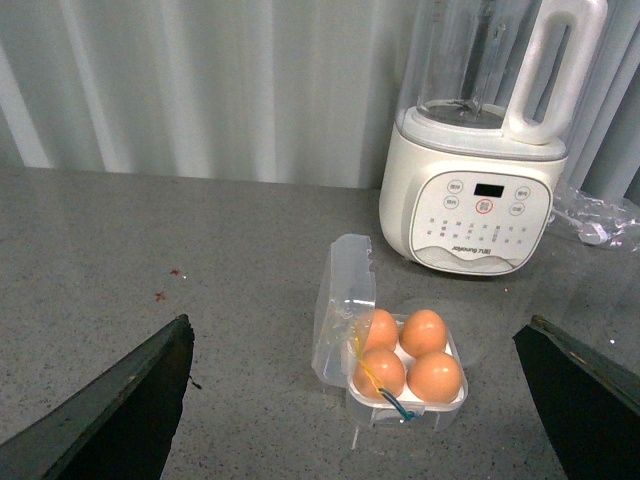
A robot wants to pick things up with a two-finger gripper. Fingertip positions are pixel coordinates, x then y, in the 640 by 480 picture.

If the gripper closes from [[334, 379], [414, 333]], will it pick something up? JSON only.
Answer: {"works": false, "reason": "slips"}

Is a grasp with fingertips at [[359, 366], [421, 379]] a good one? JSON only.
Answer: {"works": false, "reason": "too_narrow"}

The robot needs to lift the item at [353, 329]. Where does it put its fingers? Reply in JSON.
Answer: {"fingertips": [[316, 272], [380, 285]]}

